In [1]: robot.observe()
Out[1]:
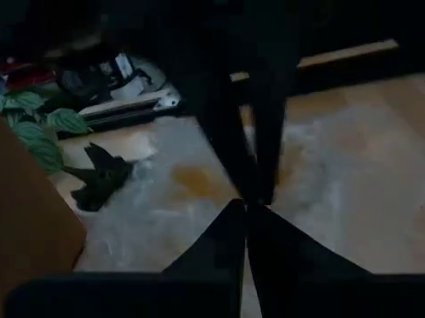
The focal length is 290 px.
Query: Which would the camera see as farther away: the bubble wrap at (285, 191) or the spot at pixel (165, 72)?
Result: the bubble wrap at (285, 191)
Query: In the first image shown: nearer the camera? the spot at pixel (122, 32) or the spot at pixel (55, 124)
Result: the spot at pixel (122, 32)
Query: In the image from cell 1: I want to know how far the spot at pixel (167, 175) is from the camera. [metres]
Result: 0.371 m
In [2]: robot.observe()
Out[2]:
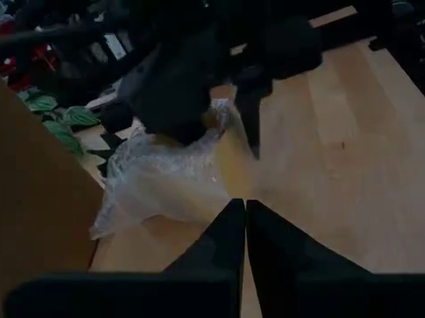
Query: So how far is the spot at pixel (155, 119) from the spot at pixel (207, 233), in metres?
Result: 0.124 m
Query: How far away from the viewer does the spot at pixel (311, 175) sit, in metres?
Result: 0.304 m
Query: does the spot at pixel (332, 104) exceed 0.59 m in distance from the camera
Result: nope
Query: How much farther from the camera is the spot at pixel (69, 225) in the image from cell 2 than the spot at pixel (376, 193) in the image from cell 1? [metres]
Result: 0.078 m
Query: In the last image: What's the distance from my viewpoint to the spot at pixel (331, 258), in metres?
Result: 0.062 m
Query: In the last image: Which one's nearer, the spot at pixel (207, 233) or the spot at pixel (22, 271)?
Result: the spot at pixel (207, 233)
